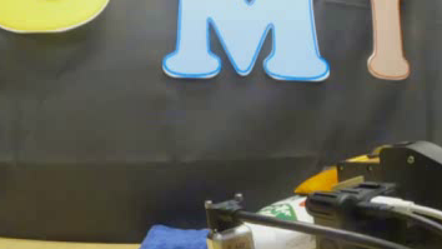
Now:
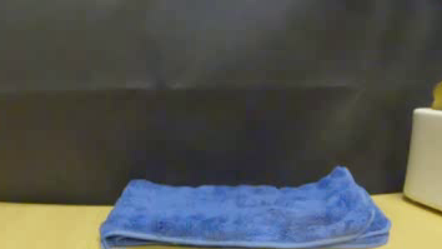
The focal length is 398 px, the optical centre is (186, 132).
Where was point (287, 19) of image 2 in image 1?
[263, 110]
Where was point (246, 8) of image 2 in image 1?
[234, 103]
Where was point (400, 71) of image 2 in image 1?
[349, 142]
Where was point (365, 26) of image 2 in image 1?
[320, 111]
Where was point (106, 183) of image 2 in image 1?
[136, 227]
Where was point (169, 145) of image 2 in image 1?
[182, 199]
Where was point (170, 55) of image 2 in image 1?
[182, 137]
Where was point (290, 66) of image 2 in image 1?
[265, 142]
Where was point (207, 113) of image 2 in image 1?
[208, 176]
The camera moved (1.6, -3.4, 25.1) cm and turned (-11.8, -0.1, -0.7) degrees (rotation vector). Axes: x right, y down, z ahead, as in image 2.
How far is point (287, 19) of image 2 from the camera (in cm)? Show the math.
In image 1: (263, 110)
Lens distortion: too large to triangulate
Depth ≈ 55.8 cm
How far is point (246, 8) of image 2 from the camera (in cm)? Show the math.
In image 1: (234, 103)
Lens distortion: too large to triangulate
Depth ≈ 55.0 cm
